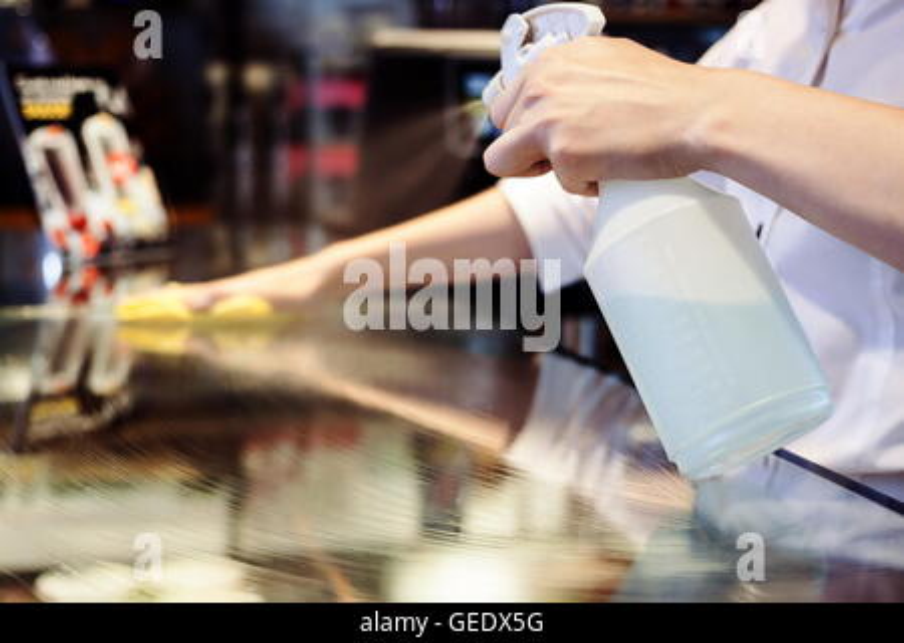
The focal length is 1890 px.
From the viewpoint of this photo, the yellow sponge located at x=183, y=312 is 1.95 m away.
